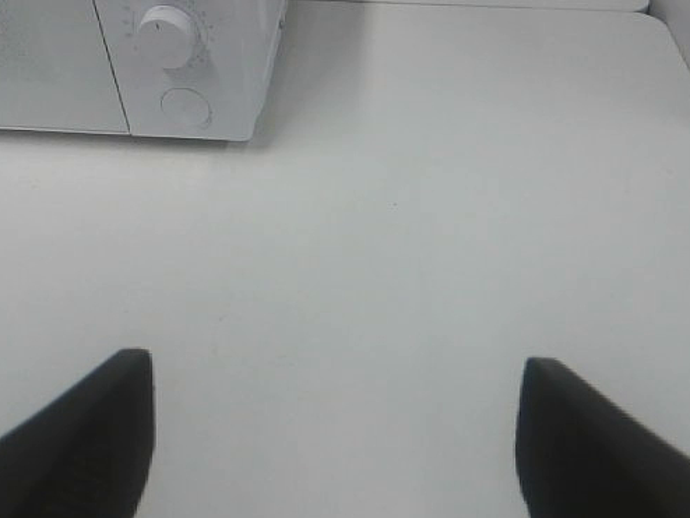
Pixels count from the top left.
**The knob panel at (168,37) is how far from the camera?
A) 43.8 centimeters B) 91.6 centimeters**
A

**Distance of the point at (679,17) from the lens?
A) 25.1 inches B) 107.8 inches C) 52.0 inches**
A

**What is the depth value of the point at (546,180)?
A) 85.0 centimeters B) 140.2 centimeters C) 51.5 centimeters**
C

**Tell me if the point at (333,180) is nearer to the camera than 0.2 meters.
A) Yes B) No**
B

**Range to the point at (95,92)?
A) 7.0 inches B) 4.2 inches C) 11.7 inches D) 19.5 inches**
D

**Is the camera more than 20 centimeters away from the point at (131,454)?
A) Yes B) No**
B

